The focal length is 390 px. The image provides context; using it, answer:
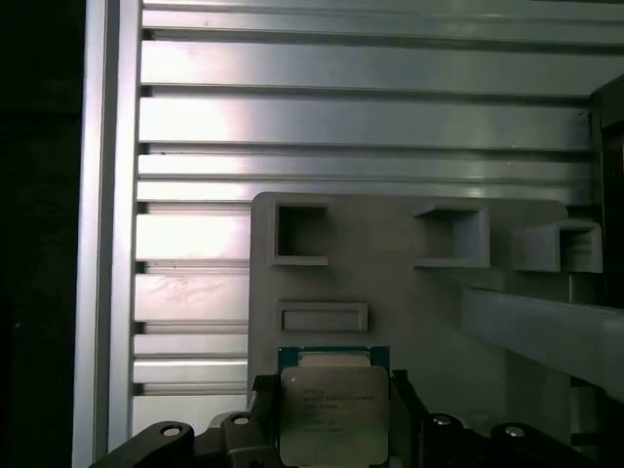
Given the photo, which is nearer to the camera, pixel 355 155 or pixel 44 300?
pixel 355 155

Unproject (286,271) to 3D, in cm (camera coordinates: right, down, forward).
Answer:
(-1.6, 2.2, 25.3)

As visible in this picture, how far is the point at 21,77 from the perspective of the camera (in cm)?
105.1

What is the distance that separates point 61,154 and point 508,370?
1.199m

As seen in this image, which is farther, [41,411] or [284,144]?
[41,411]

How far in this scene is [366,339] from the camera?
9.96 inches

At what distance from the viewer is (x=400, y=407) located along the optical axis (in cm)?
13.5

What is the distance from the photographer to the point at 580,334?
149mm

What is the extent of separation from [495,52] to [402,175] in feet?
0.375

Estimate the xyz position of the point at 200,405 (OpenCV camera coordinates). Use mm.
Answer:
(-72, 110, 252)

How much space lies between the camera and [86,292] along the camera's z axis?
0.252 metres

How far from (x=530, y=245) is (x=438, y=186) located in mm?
70

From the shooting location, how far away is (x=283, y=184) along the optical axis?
26.4 cm

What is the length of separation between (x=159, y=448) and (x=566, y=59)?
0.342m

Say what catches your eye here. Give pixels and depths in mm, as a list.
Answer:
- cpu [334, 409]: 149 mm

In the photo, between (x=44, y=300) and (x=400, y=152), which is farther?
(x=44, y=300)

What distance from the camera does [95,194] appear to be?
25.5 cm

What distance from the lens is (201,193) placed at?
26.1cm
